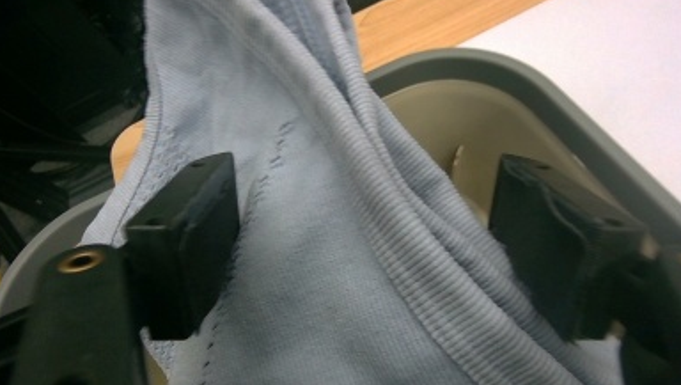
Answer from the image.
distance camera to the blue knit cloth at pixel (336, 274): 9.4 centimetres.
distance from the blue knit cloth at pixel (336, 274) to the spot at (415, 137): 8.6 centimetres.
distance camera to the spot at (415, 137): 16.1 centimetres.
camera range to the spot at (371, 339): 8.9 centimetres.
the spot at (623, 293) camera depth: 6.8 centimetres.
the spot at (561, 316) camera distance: 7.4 centimetres.
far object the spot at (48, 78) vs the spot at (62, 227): The spot at (48, 78).
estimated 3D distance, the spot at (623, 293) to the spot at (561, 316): 1.1 centimetres.
